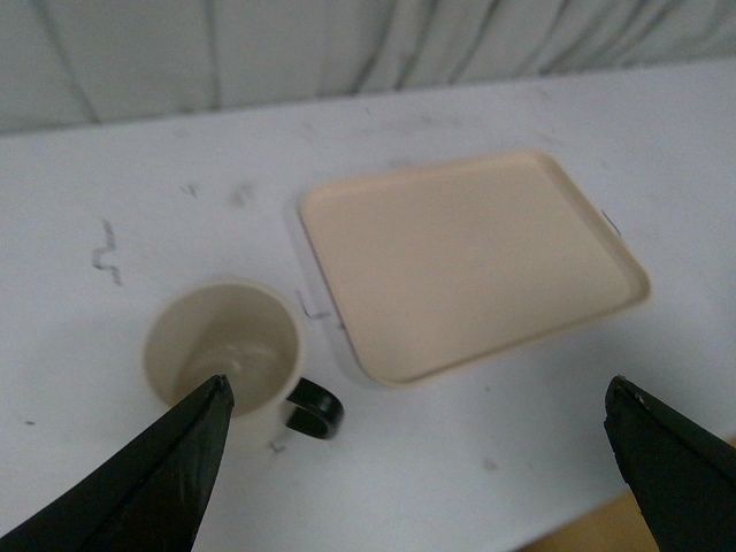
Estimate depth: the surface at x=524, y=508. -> 12.2 in
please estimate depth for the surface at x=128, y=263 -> 14.7 in
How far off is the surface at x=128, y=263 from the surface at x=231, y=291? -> 5.7 in
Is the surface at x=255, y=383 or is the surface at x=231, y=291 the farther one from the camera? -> The surface at x=255, y=383
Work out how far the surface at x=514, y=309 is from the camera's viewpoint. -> 15.7 in
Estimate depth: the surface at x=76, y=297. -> 13.8 in
